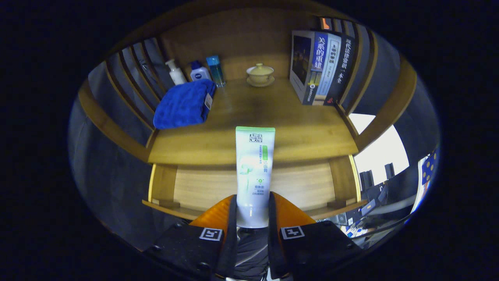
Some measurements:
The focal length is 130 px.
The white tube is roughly 0.03 m across.
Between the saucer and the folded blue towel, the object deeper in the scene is the saucer.
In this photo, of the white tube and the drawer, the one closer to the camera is the white tube.
